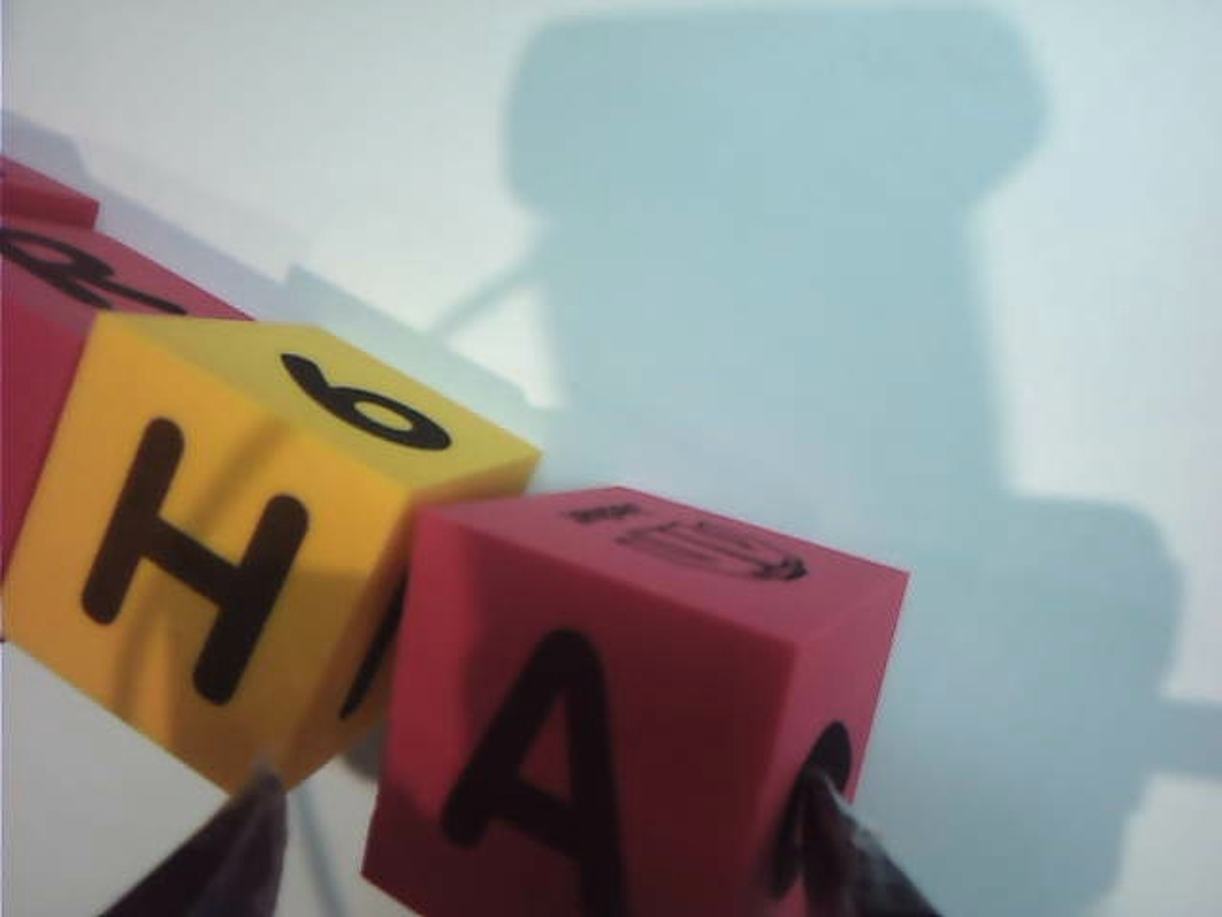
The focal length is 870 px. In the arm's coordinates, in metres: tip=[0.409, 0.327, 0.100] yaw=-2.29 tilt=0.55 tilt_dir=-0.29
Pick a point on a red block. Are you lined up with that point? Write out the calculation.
Red block: at (611, 726)
Spot straight below the gripper: (546, 787)
Offset right in the image ≈ 0.008 m
Offset up in the image ≈ 0.008 m
Image right, in the arm's axes = (cos(yaw), sin(yaw)) = (cos(-2.29), sin(-2.29)) = (-0.659, -0.752)
Image up, in the arm's axes = (-sin(yaw), cos(yaw)) = (0.752, -0.659)
Move = offset right * image right + offset up * image up = 0.008 * (-0.659, -0.752) + 0.008 * (0.752, -0.659) = (0.001, -0.011) m
Goal = tip + move = (0.409, 0.327) + (0.001, -0.011) = (0.410, 0.316) m
Length of the move = sqrt(0.001^2 + (-0.011)^2) = 0.011 m
Lined up (within 0.02 m)? 0.011 < 0.02, so yes
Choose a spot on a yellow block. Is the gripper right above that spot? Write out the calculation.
Yellow block: at (212, 575)
Spot straight below the gripper: (546, 787)
Offset right in the image ≈ -0.049 m
Offset up in the image ≈ 0.020 m
Image right, in the arm's axes = (cos(yaw), sin(yaw)) = (cos(-2.29), sin(-2.29)) = (-0.659, -0.752)
Image up, in the arm's axes = (-sin(yaw), cos(yaw)) = (0.752, -0.659)
Move = offset right * image right + offset up * image up = -0.049 * (-0.659, -0.752) + 0.020 * (0.752, -0.659) = (0.047, 0.024) m
Goal = tip + move = (0.409, 0.327) + (0.047, 0.024) = (0.456, 0.351) m
Length of the move = sqrt(0.047^2 + 0.024^2) = 0.053 m
Lined up (within 0.02 m)? 0.053 >= 0.02, so no
